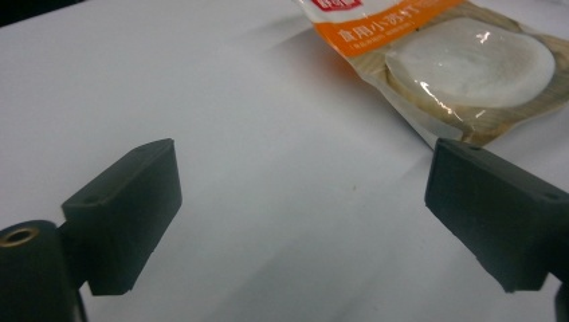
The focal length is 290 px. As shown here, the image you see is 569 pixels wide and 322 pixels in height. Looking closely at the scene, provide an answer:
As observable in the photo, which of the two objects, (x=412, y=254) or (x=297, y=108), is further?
(x=297, y=108)

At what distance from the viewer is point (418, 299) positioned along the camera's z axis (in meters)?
0.120

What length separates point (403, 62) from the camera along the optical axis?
0.629ft

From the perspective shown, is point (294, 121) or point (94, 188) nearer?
point (94, 188)

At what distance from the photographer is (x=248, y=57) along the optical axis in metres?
0.228

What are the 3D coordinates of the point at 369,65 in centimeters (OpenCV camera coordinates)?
(5.5, -6.3, 18.9)

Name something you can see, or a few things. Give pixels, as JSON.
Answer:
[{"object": "snack packet", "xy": [430, 63]}]

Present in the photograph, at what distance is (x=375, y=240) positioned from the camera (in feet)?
0.445

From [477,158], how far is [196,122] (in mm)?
157

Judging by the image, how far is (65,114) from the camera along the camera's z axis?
0.203 meters

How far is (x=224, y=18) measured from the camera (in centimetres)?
26.9

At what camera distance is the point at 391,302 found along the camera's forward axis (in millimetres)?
119

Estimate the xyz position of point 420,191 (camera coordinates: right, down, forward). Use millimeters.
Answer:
(70, 15, 150)

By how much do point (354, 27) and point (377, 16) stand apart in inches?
0.89

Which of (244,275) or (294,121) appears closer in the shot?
(244,275)

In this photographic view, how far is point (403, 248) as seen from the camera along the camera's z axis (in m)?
0.132

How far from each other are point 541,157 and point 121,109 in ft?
0.856
